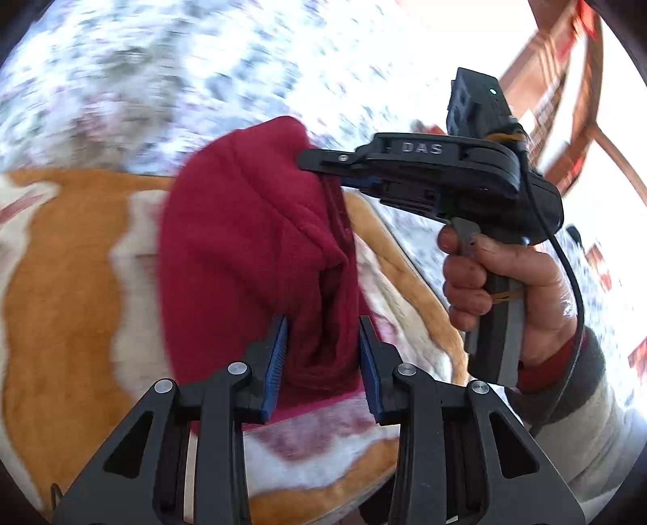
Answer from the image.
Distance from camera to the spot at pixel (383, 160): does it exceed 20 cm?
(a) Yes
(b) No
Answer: b
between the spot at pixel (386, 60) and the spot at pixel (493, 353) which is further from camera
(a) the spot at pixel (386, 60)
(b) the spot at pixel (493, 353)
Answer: a
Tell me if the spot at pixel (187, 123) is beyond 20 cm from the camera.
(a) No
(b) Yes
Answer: b
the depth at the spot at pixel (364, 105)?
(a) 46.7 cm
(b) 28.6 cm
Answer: a
